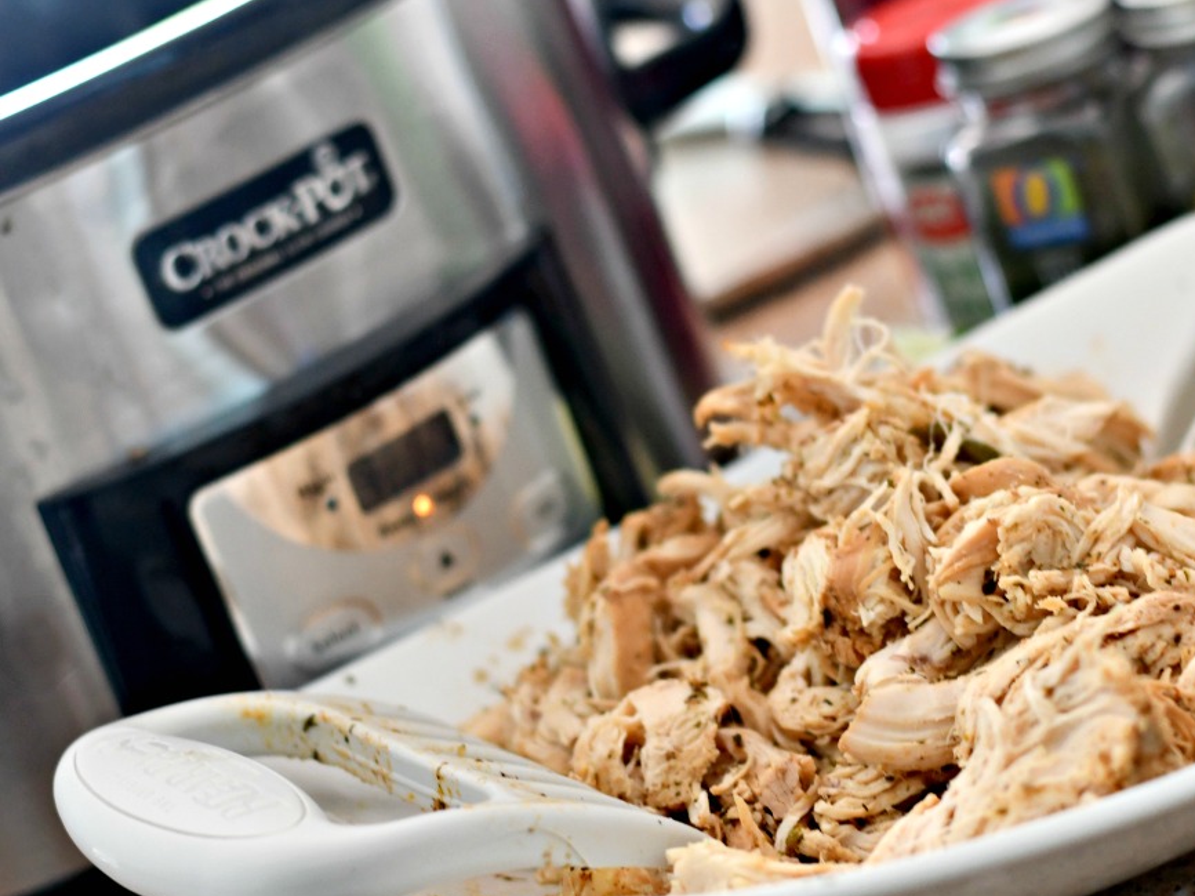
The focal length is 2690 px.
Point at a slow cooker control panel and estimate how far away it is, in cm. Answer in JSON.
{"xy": [398, 508], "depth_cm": 65.7}
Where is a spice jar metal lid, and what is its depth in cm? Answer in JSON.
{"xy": [1025, 36], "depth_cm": 71.1}
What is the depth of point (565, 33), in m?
0.703
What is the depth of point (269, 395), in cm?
63.6
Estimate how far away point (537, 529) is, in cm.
68.5
